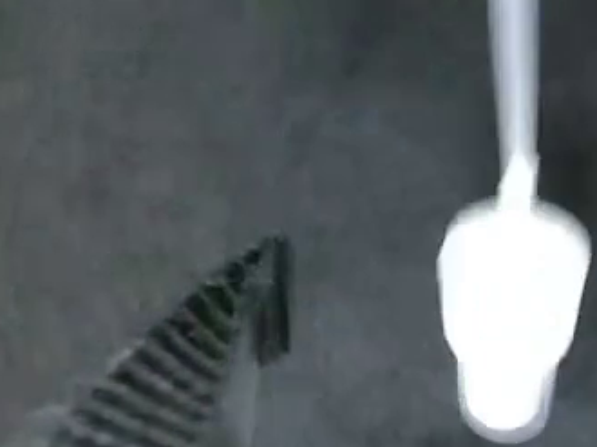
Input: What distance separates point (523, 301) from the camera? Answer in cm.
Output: about 12.7 cm
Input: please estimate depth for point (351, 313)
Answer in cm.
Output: about 16.8 cm
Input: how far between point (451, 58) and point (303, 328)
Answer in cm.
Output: about 6.3 cm
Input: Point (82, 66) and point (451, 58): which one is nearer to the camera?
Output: point (451, 58)
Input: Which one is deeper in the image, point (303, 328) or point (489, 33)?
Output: point (303, 328)
